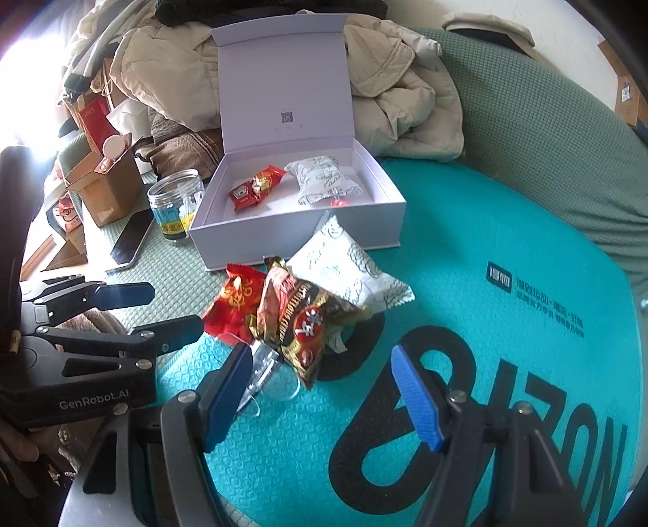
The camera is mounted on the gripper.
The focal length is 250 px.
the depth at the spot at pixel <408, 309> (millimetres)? About 228 millimeters
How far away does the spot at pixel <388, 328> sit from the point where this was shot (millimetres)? About 217 millimeters
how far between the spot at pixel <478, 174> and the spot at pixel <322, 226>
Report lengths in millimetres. About 425 millimeters
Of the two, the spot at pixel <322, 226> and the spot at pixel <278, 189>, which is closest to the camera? The spot at pixel <322, 226>
